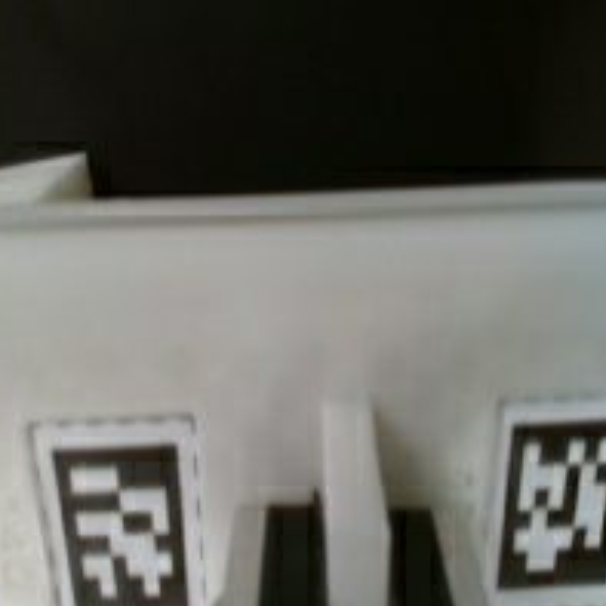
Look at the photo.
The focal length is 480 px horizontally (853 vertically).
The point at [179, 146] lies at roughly 12.6 centimetres from the camera.
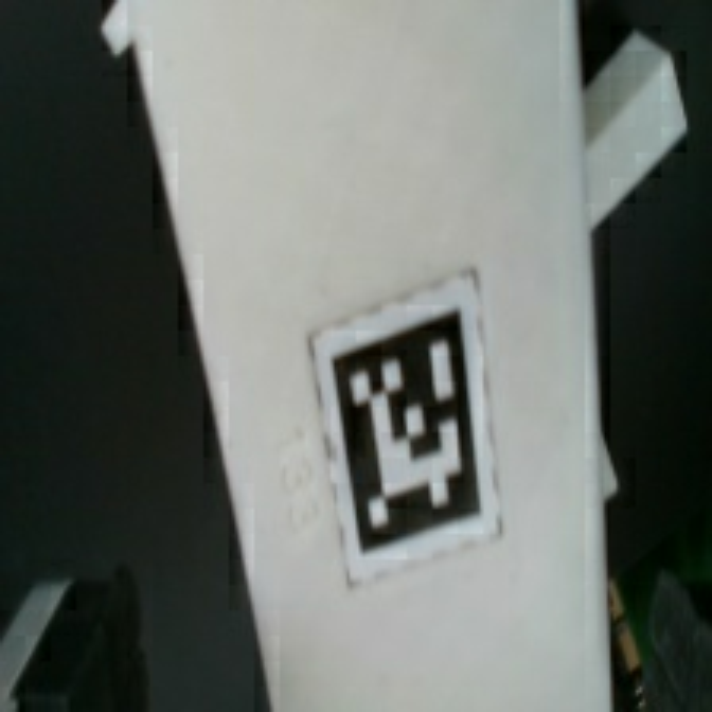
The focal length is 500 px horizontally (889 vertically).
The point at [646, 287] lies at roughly 26.3 centimetres from the camera.
